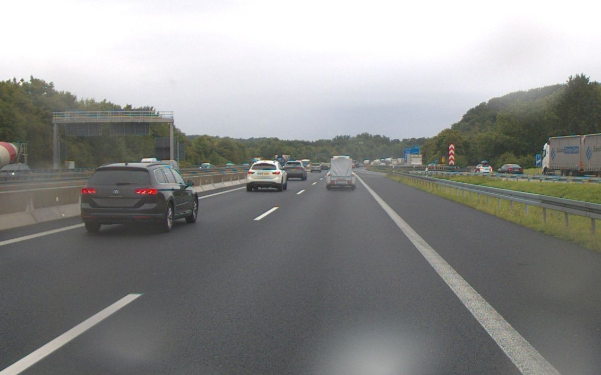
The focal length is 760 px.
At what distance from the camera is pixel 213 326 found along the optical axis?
7338 millimetres

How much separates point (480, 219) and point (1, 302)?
1525cm

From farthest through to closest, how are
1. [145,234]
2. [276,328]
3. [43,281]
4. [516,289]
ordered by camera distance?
[145,234]
[43,281]
[516,289]
[276,328]

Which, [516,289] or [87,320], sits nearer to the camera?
[87,320]

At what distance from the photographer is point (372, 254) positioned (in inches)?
511

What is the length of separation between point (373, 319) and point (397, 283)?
221 cm

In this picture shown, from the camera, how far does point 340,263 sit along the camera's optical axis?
38.6ft

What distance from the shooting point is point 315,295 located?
8948 millimetres

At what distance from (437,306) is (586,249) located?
6.74m

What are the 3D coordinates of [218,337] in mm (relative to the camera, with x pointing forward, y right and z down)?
(6874, -715, 1261)

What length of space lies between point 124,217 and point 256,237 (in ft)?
8.67

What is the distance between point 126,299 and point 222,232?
8.28 meters

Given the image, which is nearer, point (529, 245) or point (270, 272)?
point (270, 272)

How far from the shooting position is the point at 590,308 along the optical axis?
26.3 feet

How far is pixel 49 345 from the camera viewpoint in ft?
21.4

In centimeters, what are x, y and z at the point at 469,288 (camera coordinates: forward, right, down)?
(938, 211, 120)

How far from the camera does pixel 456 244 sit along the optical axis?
14699mm

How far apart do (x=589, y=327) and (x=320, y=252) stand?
261 inches

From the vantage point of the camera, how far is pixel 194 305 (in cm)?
853

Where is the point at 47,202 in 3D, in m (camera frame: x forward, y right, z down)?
(19.53, -6.25, 0.35)

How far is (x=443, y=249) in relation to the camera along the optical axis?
1380 centimetres

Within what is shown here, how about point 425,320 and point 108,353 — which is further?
point 425,320

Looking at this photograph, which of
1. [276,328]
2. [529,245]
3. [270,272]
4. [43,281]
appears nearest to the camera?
[276,328]
